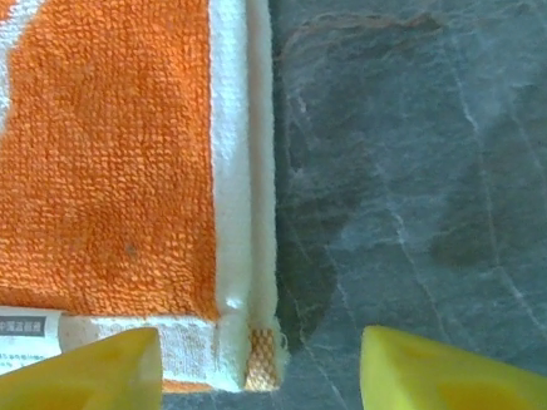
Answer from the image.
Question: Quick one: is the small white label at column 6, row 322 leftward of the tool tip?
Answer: Yes

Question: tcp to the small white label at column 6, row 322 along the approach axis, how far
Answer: It's 14 millimeters.

